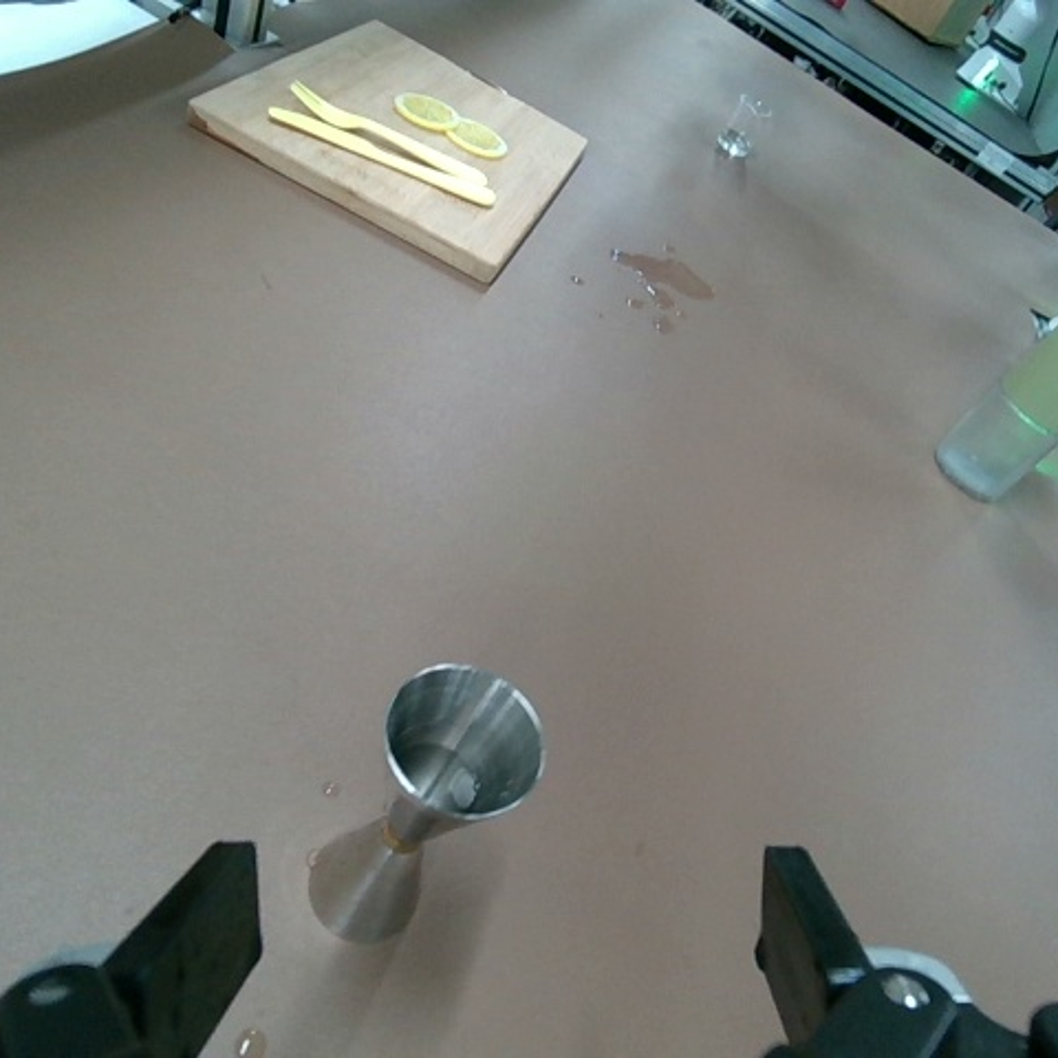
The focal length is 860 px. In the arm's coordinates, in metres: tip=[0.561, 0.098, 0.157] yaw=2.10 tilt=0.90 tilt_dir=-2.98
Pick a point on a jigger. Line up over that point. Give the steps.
Jigger: at (463, 732)
Going straight down, the gripper lands at: (336, 1042)
Offset right in the picture ≈ 0.010 m
Offset up in the picture ≈ 0.068 m
Picture right, in the arm's axes = (cos(yaw), sin(yaw)) = (cos(2.10), sin(2.10)) = (-0.505, 0.863)
Picture up, in the arm's axes = (-sin(yaw), cos(yaw)) = (-0.863, -0.505)
Move = offset right × picture right + offset up × picture up = 0.010 × (-0.505, 0.863) + 0.068 × (-0.863, -0.505) = (-0.064, -0.026) m
Goal = tip + move = (0.561, 0.098) + (-0.064, -0.026) = (0.497, 0.072) m
Distance to move = √((-0.064)² + (-0.026)²) = 0.069 m
Lined up to begin with (within 0.02 m)? 0.069 ≥ 0.02, so no
